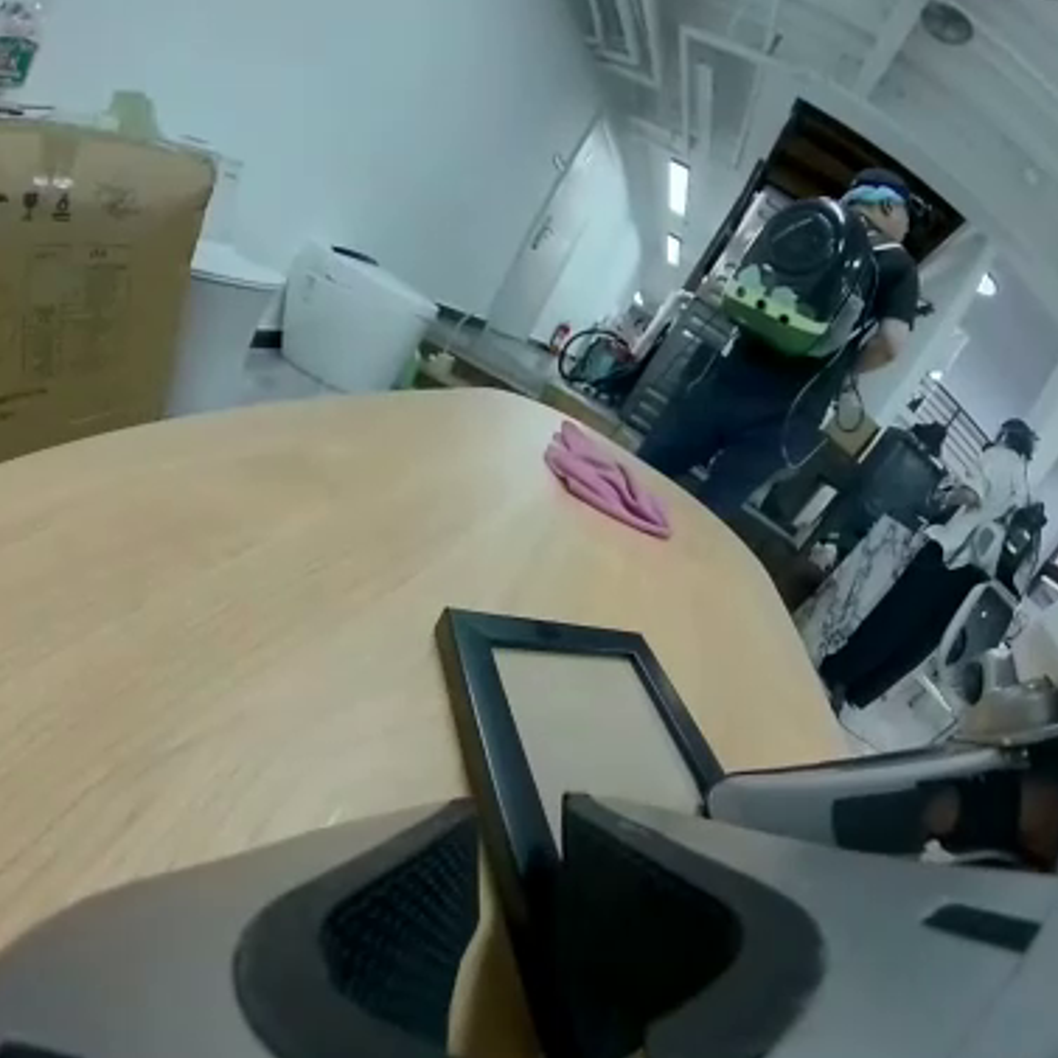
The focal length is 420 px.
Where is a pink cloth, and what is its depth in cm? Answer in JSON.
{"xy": [610, 484], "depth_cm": 42.1}
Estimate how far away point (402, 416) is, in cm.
33.5
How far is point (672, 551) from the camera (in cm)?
40.1
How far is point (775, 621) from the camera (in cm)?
41.4
